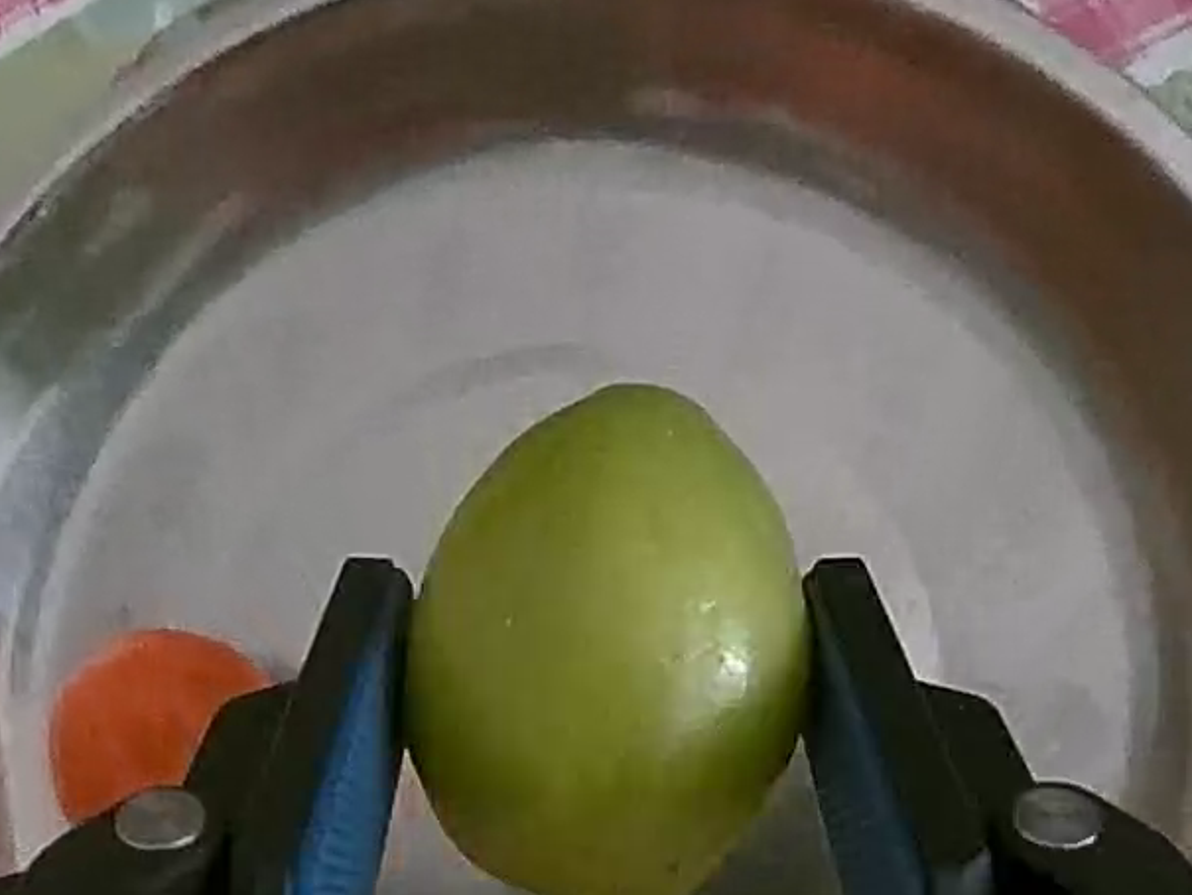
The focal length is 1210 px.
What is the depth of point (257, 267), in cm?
20.0
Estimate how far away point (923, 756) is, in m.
0.086
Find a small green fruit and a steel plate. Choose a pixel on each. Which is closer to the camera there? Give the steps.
Small green fruit: at (601, 702), depth ~ 10.1 cm
Steel plate: at (416, 196), depth ~ 20.0 cm
Comparison: 10.1 < 20.0
Closer: small green fruit
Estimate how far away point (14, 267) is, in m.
0.181
